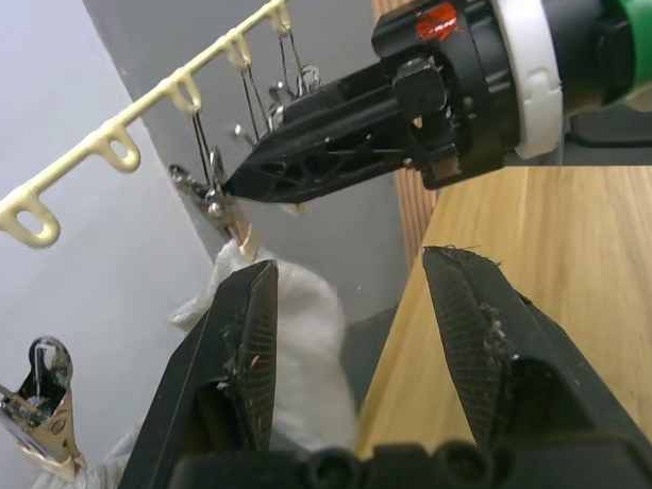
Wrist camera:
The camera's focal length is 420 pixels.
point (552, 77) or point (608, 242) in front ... Point (552, 77).
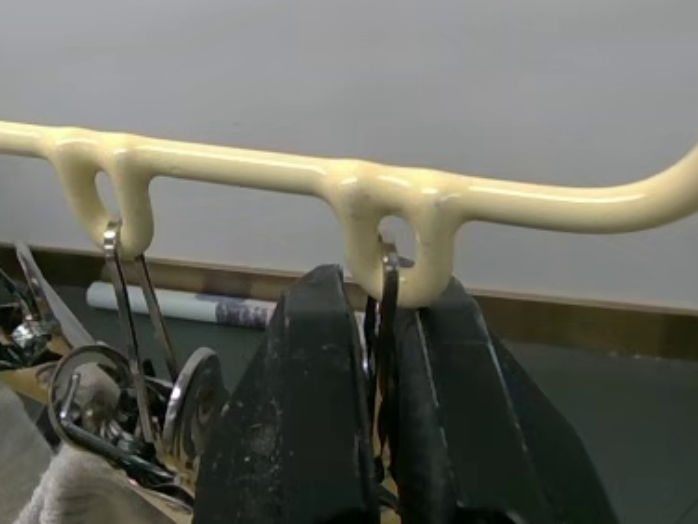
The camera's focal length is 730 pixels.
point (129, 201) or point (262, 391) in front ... Point (262, 391).
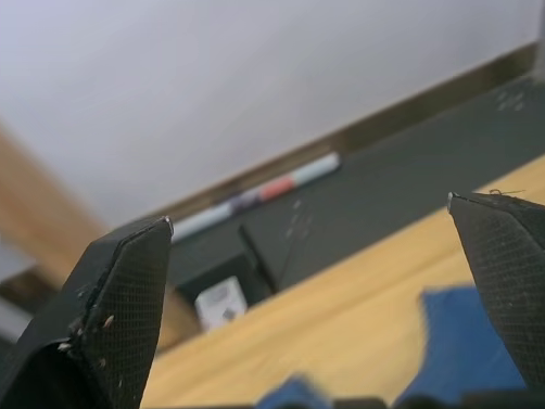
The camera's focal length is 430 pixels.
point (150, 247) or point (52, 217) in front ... Point (150, 247).
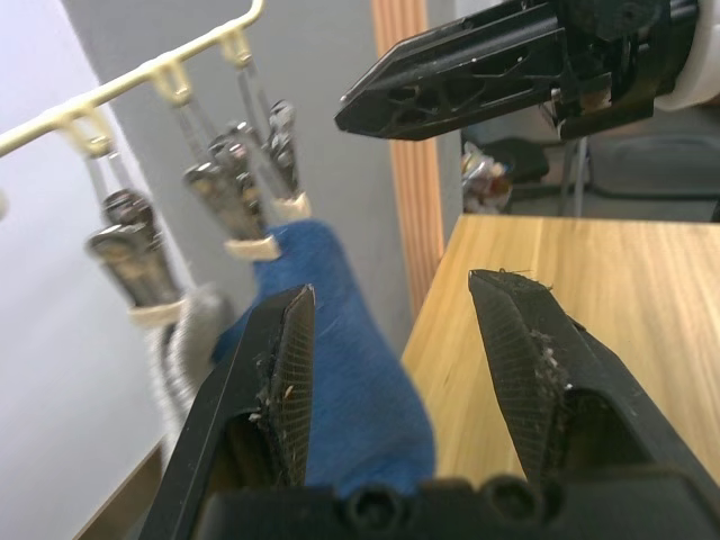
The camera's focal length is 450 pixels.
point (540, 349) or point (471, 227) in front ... Point (540, 349).
